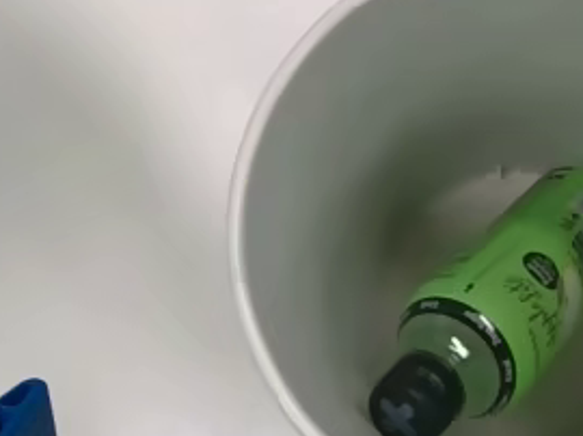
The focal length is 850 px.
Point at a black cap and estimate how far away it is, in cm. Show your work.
Position in the image: (415, 400)
Opposite edges: (382, 434), (448, 368)
Size in pixels = sqrt((448 - 382)**2 + (434 - 368)**2) = 93 px
Real size ~ 3.4 cm
Distance = focal length * real size / size in pixels = 850 * 3.4 / 93 = 31.1 cm
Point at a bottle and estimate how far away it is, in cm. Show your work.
Position in the image: (480, 333)
Opposite edges: (454, 262), (552, 360)
Size in pixels = sqrt((552 - 454)**2 + (360 - 262)**2) = 139 px
Real size ~ 5.8 cm
Distance = focal length * real size / size in pixels = 850 * 5.8 / 139 = 35.5 cm
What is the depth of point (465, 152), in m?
0.470
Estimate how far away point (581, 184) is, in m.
0.430
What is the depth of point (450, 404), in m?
0.316
